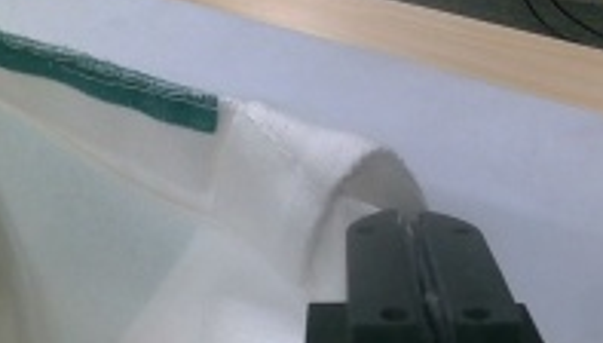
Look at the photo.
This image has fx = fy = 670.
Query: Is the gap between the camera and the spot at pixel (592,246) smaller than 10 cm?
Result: Nope.
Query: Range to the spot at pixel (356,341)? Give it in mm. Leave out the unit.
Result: 78
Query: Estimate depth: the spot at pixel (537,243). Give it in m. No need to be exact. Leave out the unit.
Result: 0.25
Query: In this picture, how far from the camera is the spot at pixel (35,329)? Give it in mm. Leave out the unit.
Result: 228
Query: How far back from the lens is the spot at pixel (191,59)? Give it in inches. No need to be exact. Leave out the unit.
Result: 15
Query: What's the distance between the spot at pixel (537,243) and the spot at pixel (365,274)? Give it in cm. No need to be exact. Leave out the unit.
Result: 18
